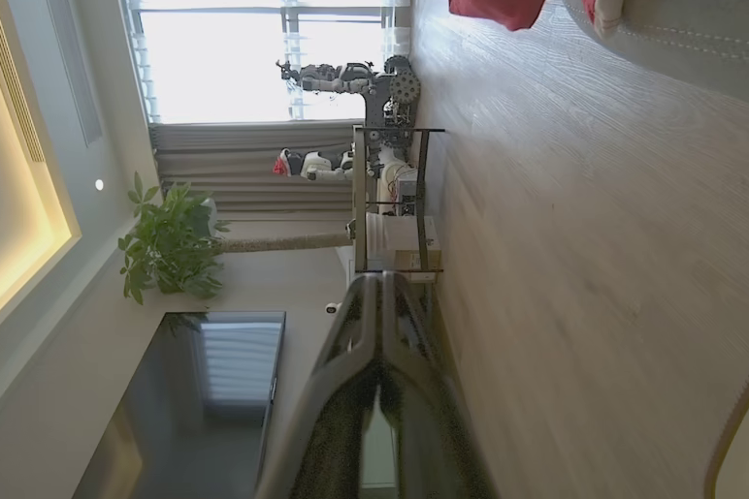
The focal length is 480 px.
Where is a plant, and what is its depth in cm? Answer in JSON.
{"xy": [168, 239], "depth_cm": 364.4}
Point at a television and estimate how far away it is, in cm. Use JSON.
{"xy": [182, 410], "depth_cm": 250.3}
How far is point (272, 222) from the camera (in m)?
4.090
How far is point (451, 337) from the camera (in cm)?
243.2
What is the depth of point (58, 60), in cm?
347.2
